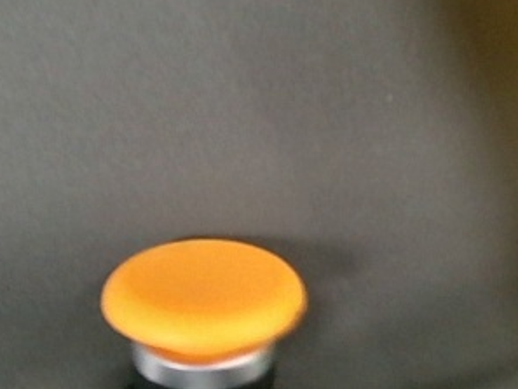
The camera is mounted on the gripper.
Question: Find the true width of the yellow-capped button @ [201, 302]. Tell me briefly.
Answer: 40 millimetres wide.

